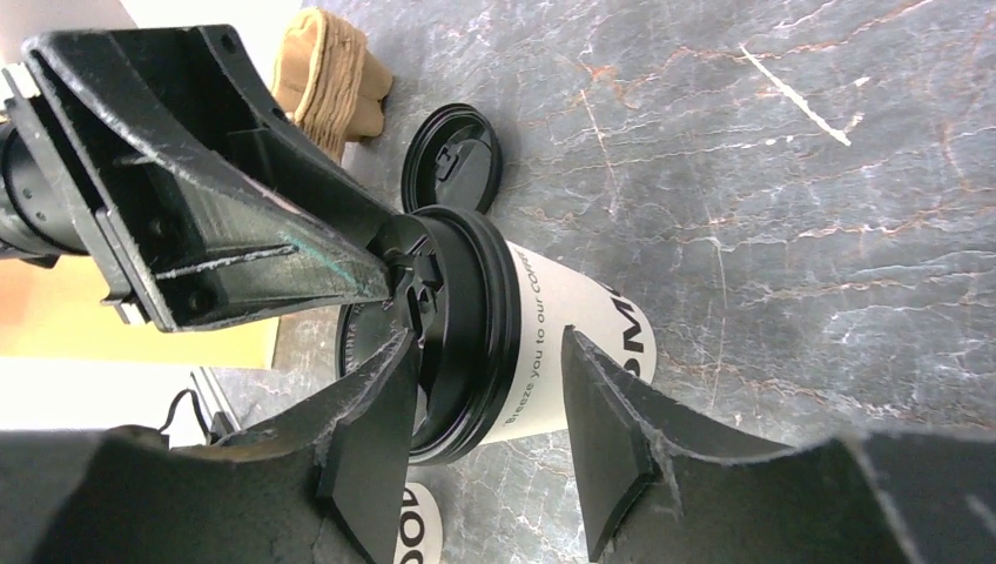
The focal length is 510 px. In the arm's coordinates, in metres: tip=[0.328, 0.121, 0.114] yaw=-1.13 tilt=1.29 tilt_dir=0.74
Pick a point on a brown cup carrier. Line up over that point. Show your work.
Brown cup carrier: pixel (330, 88)
Where the gripper would land: (490, 340)
Gap right in the picture ~ -0.236 m
Gap up in the picture ~ 0.238 m
Picture right, in the arm's axes = (cos(yaw), sin(yaw)) = (cos(-1.13), sin(-1.13)) = (0.427, -0.904)
Picture up, in the arm's axes = (-sin(yaw), cos(yaw)) = (0.904, 0.427)
Move = gap right * picture right + gap up * picture up = -0.236 * (0.427, -0.904) + 0.238 * (0.904, 0.427) = (0.114, 0.315) m
New position = tip + move = (0.328, 0.121) + (0.114, 0.315) = (0.442, 0.436) m
Distance to move = sqrt(0.114**2 + 0.315**2) = 0.335 m
Already lined up (within 0.02 m)? 0.335 >= 0.02, so no
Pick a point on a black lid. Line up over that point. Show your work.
Black lid: pixel (451, 175)
Where the gripper would land: (490, 340)
Gap right in the picture ~ -0.145 m
Gap up in the picture ~ 0.145 m
Picture right, in the arm's axes = (cos(yaw), sin(yaw)) = (cos(-1.13), sin(-1.13)) = (0.427, -0.904)
Picture up, in the arm's axes = (-sin(yaw), cos(yaw)) = (0.904, 0.427)
Move = gap right * picture right + gap up * picture up = -0.145 * (0.427, -0.904) + 0.145 * (0.904, 0.427) = (0.069, 0.193) m
New position = tip + move = (0.328, 0.121) + (0.069, 0.193) = (0.397, 0.314) m
Distance to move = sqrt(0.069**2 + 0.193**2) = 0.205 m
Already lined up (within 0.02 m)? 0.205 >= 0.02, so no
